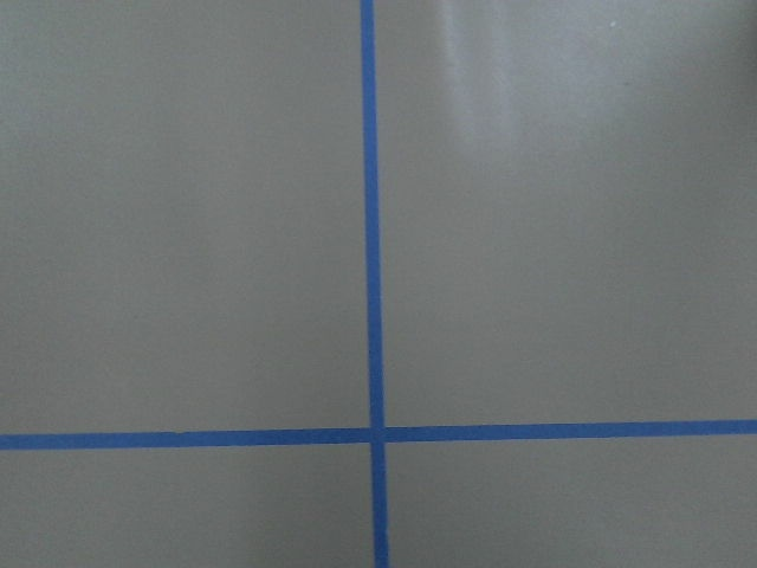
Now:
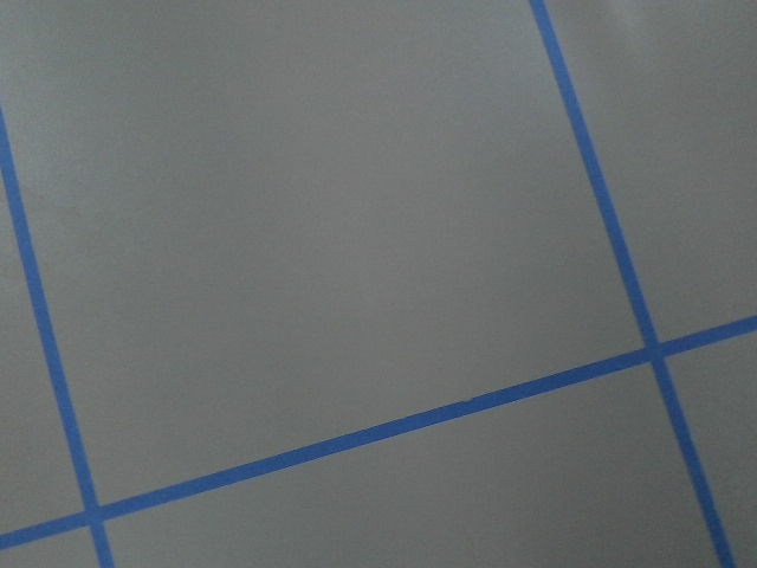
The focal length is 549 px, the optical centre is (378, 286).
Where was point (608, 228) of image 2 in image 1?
[369, 303]
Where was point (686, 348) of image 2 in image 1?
[408, 438]
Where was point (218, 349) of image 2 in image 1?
out of view
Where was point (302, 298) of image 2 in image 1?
[52, 287]
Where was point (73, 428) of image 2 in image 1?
out of view
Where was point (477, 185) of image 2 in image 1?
[257, 226]
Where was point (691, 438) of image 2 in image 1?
[387, 528]
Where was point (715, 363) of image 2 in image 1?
[431, 461]
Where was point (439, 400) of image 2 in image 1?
[153, 424]
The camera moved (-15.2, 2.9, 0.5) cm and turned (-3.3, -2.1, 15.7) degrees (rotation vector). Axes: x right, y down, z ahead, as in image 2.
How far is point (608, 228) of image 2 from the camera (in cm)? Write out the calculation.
Same point in image 1: (369, 303)
Lens distortion: small
Without the rotation = (369, 303) rotated by (3.3, 2.1, -15.7) degrees = (390, 271)
Disparity in x = 390 - 608 = -218 px
Pixels from centre = 390 - 378 = 12 px
Depth = (focal length * move right - pixels from centre * move ahead) / disparity = (549 * (-15.2) - 12 * 0.5) / (-218) = (-8344.8 - 6) / (-218) = -8350.8 / (-218) = 38.3 cm
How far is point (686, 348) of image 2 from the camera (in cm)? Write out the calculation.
Same point in image 1: (408, 438)
Lens distortion: small
Without the rotation = (408, 438) rotated by (3.3, 2.1, -15.7) degrees = (463, 389)
Disparity in x = 463 - 686 = -223 px
Pixels from centre = 463 - 378 = 85 px
Depth = (focal length * move right - pixels from centre * move ahead) / disparity = (549 * (-15.2) - 85 * 0.5) / (-223) = (-8344.8 - 42.5) / (-223) = -8387.3 / (-223) = 37.6 cm
